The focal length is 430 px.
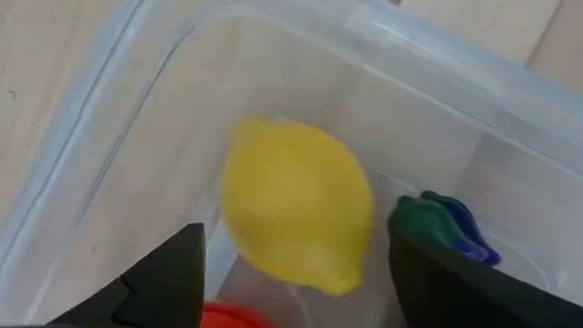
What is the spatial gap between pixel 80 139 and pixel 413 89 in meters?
0.12

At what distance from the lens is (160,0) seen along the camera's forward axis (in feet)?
0.52

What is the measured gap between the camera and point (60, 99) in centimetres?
16.0

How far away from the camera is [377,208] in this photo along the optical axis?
0.15 metres

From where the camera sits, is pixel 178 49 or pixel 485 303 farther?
pixel 178 49

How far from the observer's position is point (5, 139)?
162mm

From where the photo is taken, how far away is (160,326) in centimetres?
6.3

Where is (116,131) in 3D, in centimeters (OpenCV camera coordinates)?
(-6.7, -1.3, 15.8)

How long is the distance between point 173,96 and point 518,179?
12.4 centimetres

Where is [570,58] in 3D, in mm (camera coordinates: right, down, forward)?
(90, -34, 146)

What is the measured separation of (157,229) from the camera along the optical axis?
15.6 cm

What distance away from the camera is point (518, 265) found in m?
0.15

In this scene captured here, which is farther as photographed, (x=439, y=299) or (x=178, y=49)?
(x=178, y=49)

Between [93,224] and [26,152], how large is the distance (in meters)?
0.04

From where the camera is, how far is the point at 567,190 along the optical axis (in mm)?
146
